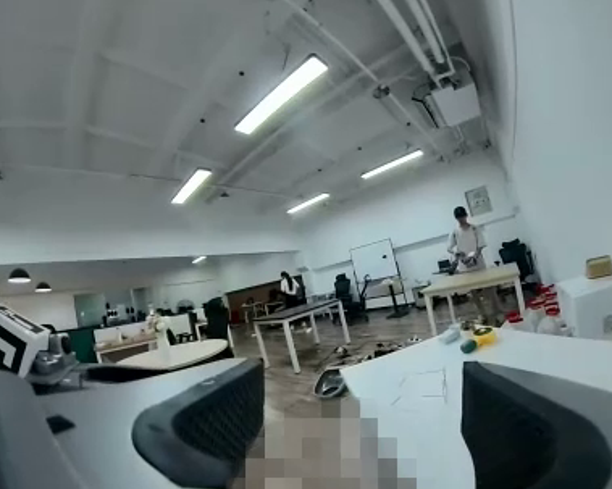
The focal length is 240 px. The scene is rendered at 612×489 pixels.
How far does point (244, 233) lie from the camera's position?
5.927 metres

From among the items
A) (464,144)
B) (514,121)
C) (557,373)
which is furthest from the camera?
(464,144)

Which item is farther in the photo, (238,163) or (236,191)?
(236,191)

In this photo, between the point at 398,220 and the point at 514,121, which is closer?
the point at 514,121

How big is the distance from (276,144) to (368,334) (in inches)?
151.28

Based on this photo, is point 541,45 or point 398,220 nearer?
point 541,45

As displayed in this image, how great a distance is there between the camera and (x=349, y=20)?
85.32 inches

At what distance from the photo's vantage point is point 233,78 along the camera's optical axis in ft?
9.501

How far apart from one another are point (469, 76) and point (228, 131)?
370.9cm

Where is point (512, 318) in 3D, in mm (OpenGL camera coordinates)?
(1631, -626, -1480)

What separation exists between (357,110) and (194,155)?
306.5 cm

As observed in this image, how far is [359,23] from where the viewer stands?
2.207m

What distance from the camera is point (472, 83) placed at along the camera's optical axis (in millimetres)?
2224

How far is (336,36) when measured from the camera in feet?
7.816

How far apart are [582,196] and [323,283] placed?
585.1 centimetres

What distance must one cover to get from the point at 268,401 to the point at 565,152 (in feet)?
11.293

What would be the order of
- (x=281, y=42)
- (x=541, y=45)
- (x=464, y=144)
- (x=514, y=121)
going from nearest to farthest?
(x=541, y=45)
(x=514, y=121)
(x=281, y=42)
(x=464, y=144)

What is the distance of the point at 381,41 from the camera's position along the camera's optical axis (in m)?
2.440

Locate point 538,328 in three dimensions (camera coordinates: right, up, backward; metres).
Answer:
(1.759, -0.684, -1.305)

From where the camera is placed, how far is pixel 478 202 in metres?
4.554

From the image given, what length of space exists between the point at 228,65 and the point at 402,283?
534.3 centimetres

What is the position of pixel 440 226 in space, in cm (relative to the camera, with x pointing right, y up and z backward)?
(309.3, 41.6, -508.9)

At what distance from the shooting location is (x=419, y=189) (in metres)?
5.419
